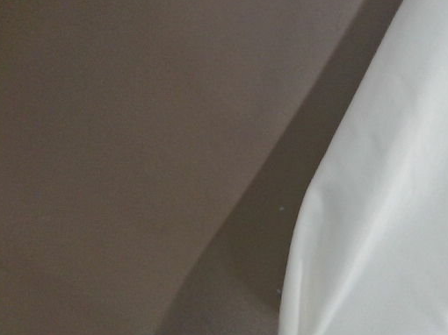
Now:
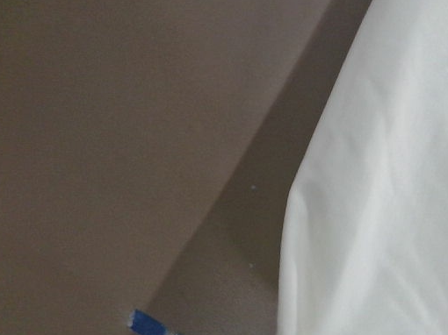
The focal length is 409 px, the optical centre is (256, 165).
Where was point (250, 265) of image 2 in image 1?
[278, 290]
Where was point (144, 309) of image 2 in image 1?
out of view
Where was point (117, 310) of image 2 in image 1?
out of view
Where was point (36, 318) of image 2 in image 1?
out of view
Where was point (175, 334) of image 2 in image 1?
out of view
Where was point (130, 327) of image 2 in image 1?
out of view
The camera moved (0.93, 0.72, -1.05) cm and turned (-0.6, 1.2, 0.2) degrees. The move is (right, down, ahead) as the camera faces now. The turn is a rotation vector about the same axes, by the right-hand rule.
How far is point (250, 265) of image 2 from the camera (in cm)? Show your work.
In image 1: (278, 290)
Lens distortion: small
With the camera's turn undone = (278, 290) rotated by (0.6, -1.2, -0.2) degrees = (270, 285)
Disparity in x = 270 - 250 = 20 px
Pixels from centre = 270 - 256 = 14 px
Depth = (focal length * move right - pixels from centre * move ahead) / disparity = (409 * 0.93 - 14 * (-1.05)) / 20 = (380.37 - (-14.7)) / 20 = 395.07 / 20 = 19.8 cm
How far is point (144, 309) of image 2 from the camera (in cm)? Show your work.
In image 1: out of view, so can't triangulate
Depth ~ 19.9 cm
